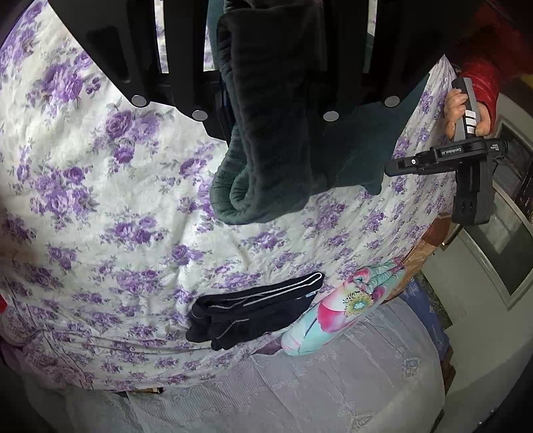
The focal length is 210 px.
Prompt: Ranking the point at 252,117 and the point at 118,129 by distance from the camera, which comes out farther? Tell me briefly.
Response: It's the point at 118,129.

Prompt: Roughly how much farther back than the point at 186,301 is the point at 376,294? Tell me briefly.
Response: 20.6 centimetres.

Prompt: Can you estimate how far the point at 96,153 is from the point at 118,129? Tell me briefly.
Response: Roughly 2.7 centimetres.

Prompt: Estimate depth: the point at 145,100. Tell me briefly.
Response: Somewhere near 6.5 centimetres.

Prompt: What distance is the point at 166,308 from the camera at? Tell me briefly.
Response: Somewhere near 28.5 centimetres.

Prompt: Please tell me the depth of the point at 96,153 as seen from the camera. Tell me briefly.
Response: Approximately 11.0 centimetres.

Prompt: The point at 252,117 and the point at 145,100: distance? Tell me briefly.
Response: My estimate is 4.6 centimetres.

